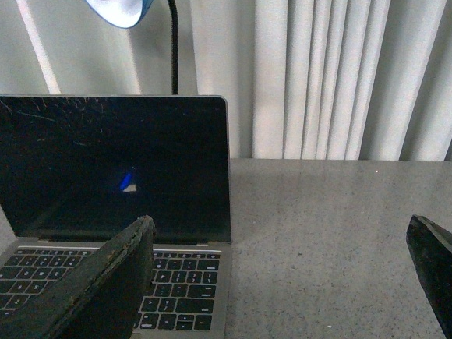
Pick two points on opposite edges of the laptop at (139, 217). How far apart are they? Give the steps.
True size: about 30.5 cm
Edges: (6, 217), (229, 217)
Size in pixels = 229 - 6 = 223 px
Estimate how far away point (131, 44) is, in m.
0.510
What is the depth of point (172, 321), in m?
0.327
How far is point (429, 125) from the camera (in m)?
0.596
